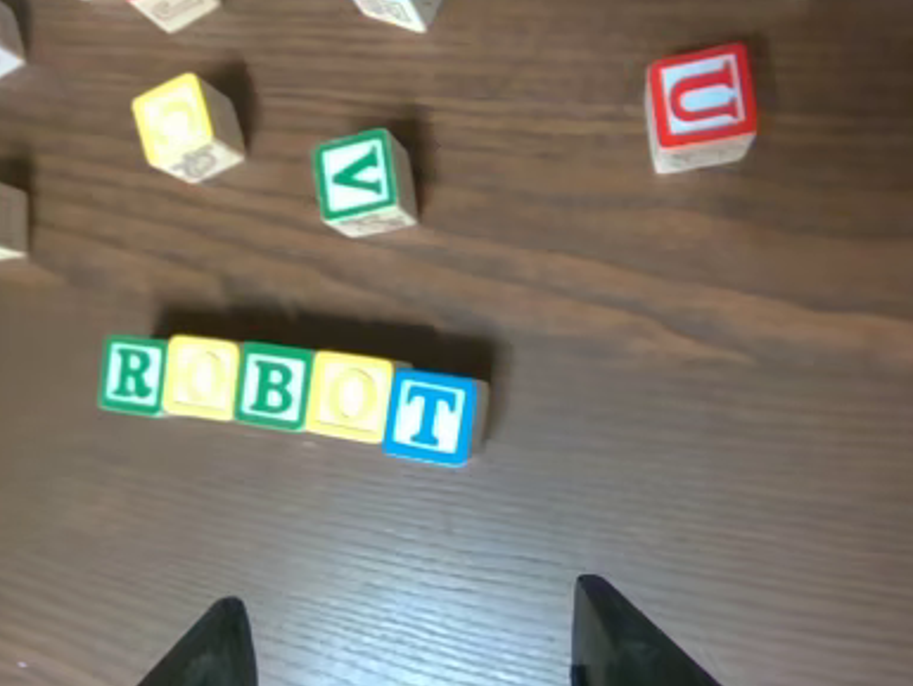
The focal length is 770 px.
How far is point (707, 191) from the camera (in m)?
0.273
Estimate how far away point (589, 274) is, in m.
0.284
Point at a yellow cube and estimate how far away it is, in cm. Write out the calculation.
Position in the image: (183, 112)
Opposite edges: (165, 84), (210, 175)
Span in the image = √((210 - 165)² + (175 - 84)²) = 102 px
Physical span ≈ 3.9 cm
Depth = focal length · physical span / span in the image = 770 · 3.9 / 102 = 29.4 cm
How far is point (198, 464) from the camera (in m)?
0.329
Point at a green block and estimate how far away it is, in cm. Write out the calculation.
Position in the image: (278, 364)
Opposite edges: (269, 426), (279, 346)
Span in the image = √((279 - 269)² + (426 - 346)²) = 81 px
Physical span ≈ 3.0 cm
Depth = focal length · physical span / span in the image = 770 · 3.0 / 81 = 28.5 cm
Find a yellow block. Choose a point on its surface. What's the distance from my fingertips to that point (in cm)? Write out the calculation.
Where the fingertips would meet: at (386, 652), depth ≈ 9.5 cm
Yellow block: at (202, 359), depth ≈ 29.5 cm
Ahead = object depth - fingertip depth = 29.5 - 9.5 = 20.0 cm
Right of the fingertips ≈ -7.1 cm
Down from the fingertips ≈ -3.8 cm
Straight-line distance = √(ahead² + right² + down²) = √(20.0² + (-7.1)² + (-3.8)²) = 21.6 cm
